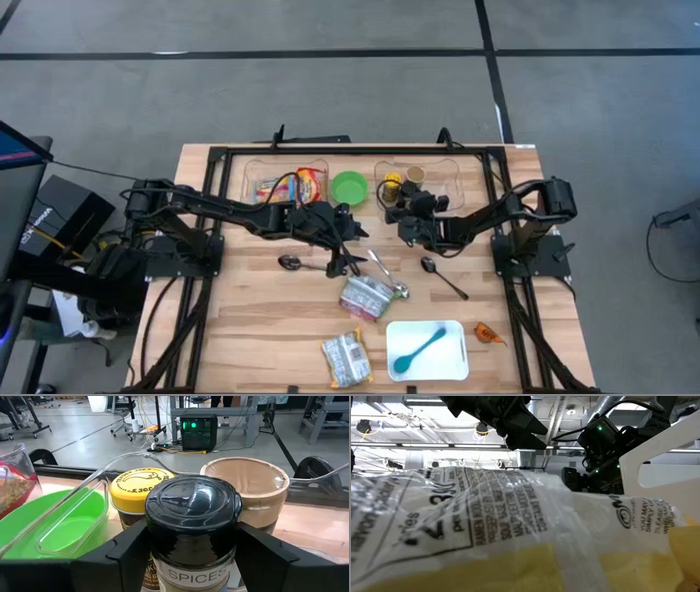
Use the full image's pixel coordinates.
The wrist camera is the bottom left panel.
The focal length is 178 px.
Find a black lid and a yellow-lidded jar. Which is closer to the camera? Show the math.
Black lid: at (155, 554), depth ≈ 8.7 cm
Yellow-lidded jar: at (143, 485), depth ≈ 12.1 cm
Compare the depths: 8.7 < 12.1
Answer: black lid
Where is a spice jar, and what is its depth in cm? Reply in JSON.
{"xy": [192, 524], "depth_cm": 7.1}
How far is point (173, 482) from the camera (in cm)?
9.5
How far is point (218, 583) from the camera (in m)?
0.09
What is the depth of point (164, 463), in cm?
249.7
